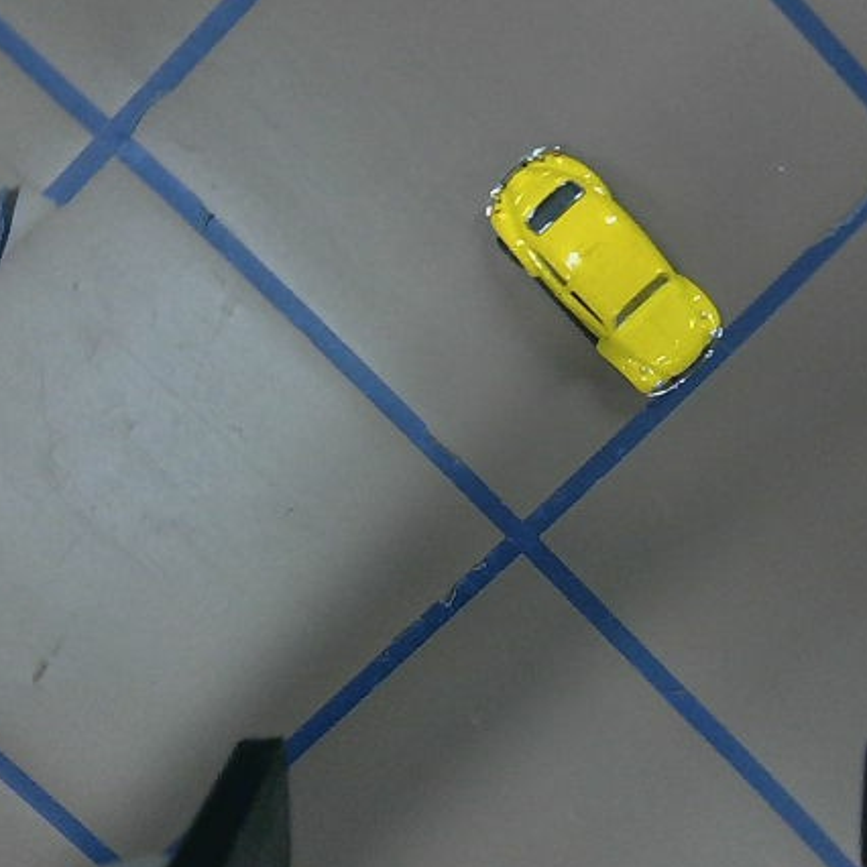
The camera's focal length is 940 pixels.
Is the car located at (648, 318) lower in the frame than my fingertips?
Nope.

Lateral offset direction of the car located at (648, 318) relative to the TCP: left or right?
Measured against the claw, the car located at (648, 318) lies right.

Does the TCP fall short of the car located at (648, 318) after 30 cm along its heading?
Nope

